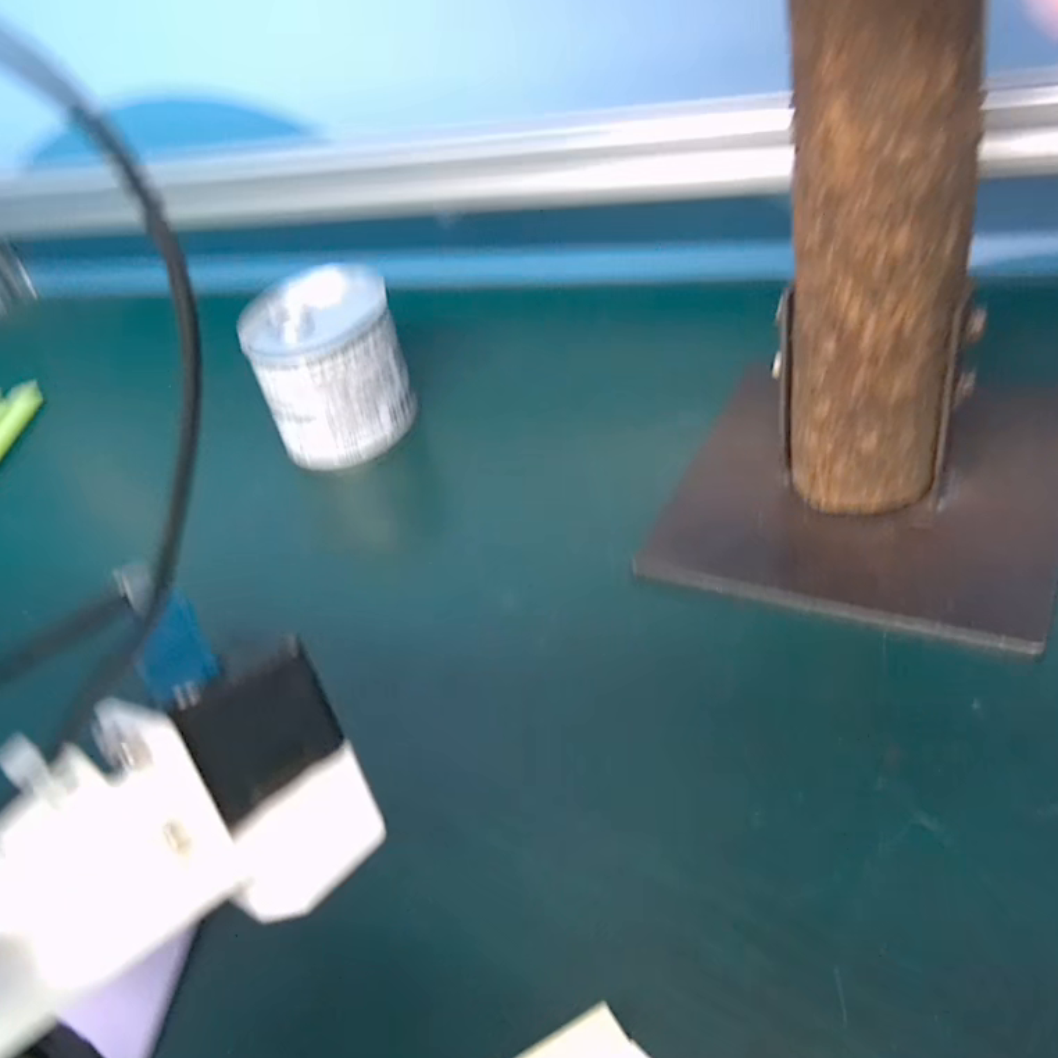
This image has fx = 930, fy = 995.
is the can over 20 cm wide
no
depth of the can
46.3 cm
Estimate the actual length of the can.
11.0 cm
